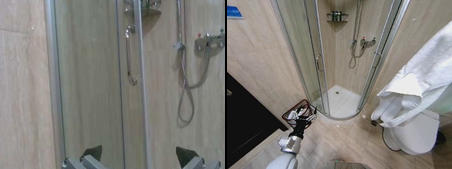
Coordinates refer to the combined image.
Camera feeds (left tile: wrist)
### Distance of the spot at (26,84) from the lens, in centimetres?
76.3 centimetres

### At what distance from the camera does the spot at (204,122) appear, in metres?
1.166 metres

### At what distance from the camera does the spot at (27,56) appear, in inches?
30.5 inches

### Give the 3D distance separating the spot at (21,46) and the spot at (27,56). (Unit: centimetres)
3.6 centimetres

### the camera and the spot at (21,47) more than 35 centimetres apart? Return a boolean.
true

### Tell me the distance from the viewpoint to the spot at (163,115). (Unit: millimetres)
1348 millimetres

